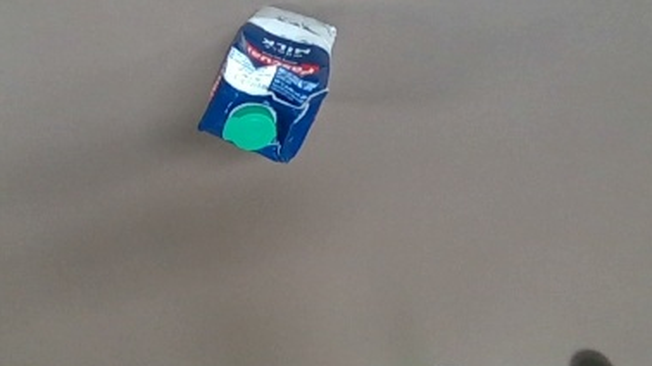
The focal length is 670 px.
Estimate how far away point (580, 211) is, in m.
0.658
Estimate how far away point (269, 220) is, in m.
0.670
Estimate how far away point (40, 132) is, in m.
0.655
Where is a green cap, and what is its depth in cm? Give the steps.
Position in the image: (249, 128)
Endpoints: (225, 127), (275, 127)
Size in the image = 275 - 225 = 50 px
Actual size ~ 3.3 cm
Depth = focal length * actual size / size in the image = 670 * 3.3 / 50 = 44.2 cm
